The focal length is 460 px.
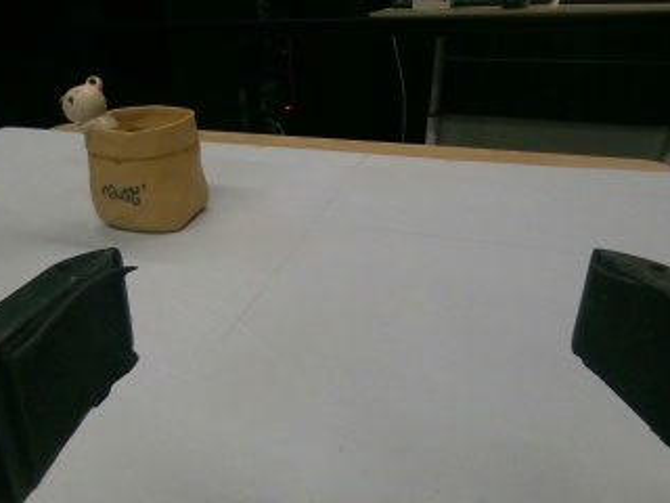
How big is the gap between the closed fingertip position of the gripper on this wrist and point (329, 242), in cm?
19.8

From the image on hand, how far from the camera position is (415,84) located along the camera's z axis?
1658 mm

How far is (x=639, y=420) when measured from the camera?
0.607ft

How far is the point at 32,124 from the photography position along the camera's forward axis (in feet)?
4.414

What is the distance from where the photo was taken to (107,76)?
1.420 metres

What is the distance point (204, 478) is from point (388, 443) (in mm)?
71

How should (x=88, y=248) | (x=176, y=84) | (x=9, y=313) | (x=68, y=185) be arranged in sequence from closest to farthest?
(x=9, y=313), (x=88, y=248), (x=68, y=185), (x=176, y=84)

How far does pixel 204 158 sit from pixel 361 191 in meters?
0.186

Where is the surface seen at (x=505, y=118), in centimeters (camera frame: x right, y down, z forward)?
(60.1, -47.0, 163.5)

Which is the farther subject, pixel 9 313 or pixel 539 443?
pixel 539 443

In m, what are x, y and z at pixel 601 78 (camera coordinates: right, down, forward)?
(0.850, -0.552, 1.486)

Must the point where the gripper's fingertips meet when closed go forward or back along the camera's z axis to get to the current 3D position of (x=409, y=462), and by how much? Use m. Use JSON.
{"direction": "forward", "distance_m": 0.058}

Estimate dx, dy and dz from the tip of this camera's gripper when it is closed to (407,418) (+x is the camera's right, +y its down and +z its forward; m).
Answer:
(0.026, 0.062, 0.074)

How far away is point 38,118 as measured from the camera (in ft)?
4.476

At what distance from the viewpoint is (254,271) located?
0.282 meters

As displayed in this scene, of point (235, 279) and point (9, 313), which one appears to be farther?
point (235, 279)

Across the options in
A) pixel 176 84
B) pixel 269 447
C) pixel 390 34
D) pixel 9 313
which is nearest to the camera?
pixel 9 313

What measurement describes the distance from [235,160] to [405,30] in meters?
0.788

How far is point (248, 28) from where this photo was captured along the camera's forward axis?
1.173m

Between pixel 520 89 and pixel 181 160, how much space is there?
1.552 meters

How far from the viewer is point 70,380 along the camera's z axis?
0.226ft

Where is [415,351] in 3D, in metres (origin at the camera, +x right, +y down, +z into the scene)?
(0.038, 0.048, 0.220)

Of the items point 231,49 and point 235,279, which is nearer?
point 235,279

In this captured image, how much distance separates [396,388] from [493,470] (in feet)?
0.161

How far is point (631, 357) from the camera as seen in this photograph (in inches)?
3.18

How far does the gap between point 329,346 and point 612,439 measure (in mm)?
121

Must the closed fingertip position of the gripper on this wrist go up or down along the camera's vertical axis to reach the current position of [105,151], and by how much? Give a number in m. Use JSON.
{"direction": "up", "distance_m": 0.073}
